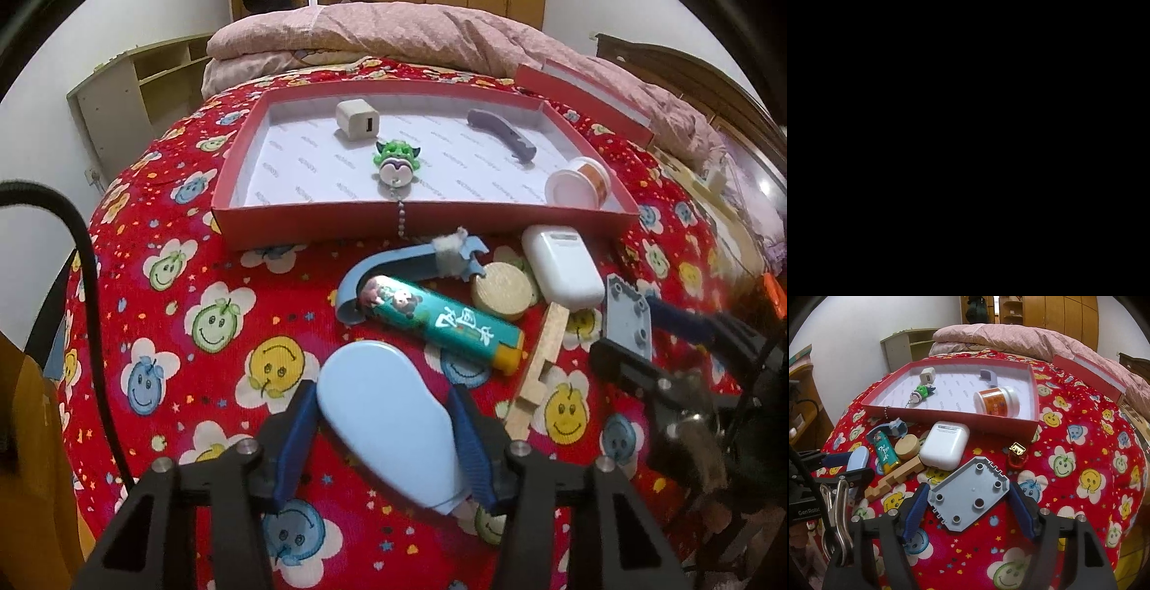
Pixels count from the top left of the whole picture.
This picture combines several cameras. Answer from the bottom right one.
Q1. What's the depth of the grey plastic plate at column 969, row 495 in this frame (meters)?
A1. 0.114

Q2. Is the orange label at column 996, row 400 less than 0.09 m from the camera? Write 1 for yes and 0 for no.
A2. 0

Q3. how far away is the orange label at column 996, row 400 from pixel column 944, row 500
(Unit: meters)
A3. 0.107

